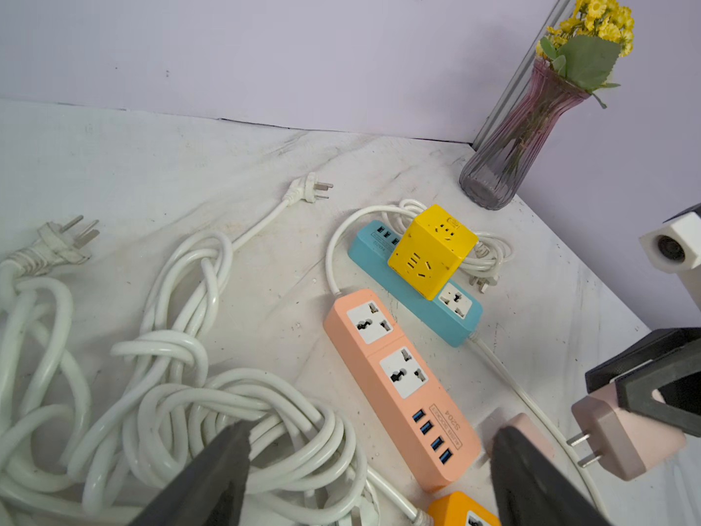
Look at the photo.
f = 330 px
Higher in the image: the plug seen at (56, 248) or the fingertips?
In the image, the plug seen at (56, 248) appears higher than the fingertips.
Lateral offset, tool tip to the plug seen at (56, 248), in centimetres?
For the plug seen at (56, 248): 22.5 centimetres left.
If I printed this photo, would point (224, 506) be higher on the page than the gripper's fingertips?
No.
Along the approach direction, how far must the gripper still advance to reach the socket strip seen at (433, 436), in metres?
Still 0.103 metres.
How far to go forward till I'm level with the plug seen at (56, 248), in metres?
Roughly 0.149 metres.
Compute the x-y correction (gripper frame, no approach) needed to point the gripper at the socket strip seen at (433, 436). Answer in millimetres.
You'd move 44 millimetres right and 138 millimetres down.
